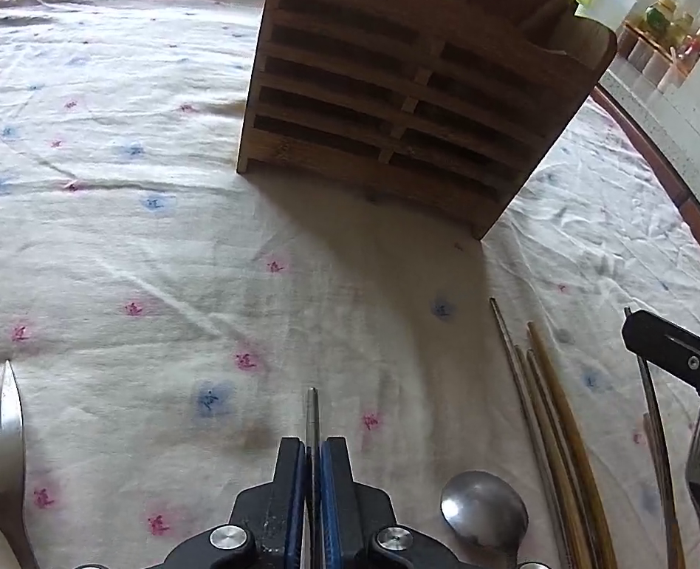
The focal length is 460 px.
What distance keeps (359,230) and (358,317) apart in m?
0.05

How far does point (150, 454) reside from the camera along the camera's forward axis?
0.13m

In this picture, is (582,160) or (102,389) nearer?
(102,389)

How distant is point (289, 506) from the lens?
0.273 ft

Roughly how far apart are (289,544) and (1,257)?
163 millimetres

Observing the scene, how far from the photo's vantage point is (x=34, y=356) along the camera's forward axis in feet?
0.43

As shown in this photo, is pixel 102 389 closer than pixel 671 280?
Yes

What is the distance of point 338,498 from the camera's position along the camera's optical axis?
0.09 m

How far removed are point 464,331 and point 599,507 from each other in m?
0.10

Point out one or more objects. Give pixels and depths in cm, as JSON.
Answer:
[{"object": "thin metal chopstick", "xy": [311, 416], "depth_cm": 15.4}, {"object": "slatted wooden utensil holder", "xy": [404, 94], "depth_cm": 18.8}]

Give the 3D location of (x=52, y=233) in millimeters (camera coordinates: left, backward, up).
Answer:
(124, -162, 25)

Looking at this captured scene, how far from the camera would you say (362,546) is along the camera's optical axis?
0.07 meters

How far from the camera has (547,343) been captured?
219 millimetres

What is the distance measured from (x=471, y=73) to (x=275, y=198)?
0.354ft

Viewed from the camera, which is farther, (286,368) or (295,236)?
(295,236)

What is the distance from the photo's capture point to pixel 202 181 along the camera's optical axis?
0.677 feet

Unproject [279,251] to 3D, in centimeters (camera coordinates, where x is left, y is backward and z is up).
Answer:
(3.0, -19.5, 1.4)

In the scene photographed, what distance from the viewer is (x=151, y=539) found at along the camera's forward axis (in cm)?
11.0
